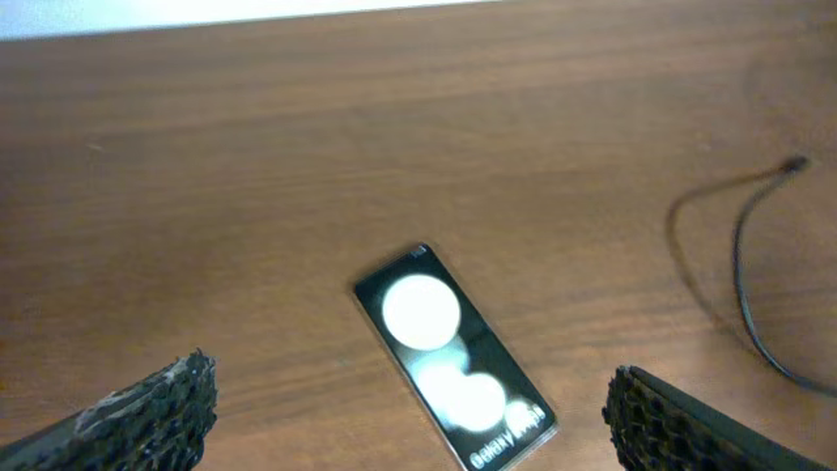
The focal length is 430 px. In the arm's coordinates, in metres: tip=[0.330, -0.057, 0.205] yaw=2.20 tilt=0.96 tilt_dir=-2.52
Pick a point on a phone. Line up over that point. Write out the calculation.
Phone: at (487, 406)
Spot straight below the gripper: (412, 442)
Error right in the image ≈ 0.051 m
Error up in the image ≈ 0.023 m
Image right, in the arm's axes = (cos(yaw), sin(yaw)) = (cos(2.20), sin(2.20)) = (-0.589, 0.808)
Image up, in the arm's axes = (-sin(yaw), cos(yaw)) = (-0.808, -0.589)
Move = error right · image right + error up · image up = 0.051 · (-0.589, 0.808) + 0.023 · (-0.808, -0.589) = (-0.049, 0.028) m
New position = tip + move = (0.330, -0.057) + (-0.049, 0.028) = (0.281, -0.029) m
Distance to move = √((-0.049)² + 0.028²) = 0.056 m
Lined up to begin with (within 0.02 m)? 0.056 ≥ 0.02, so no
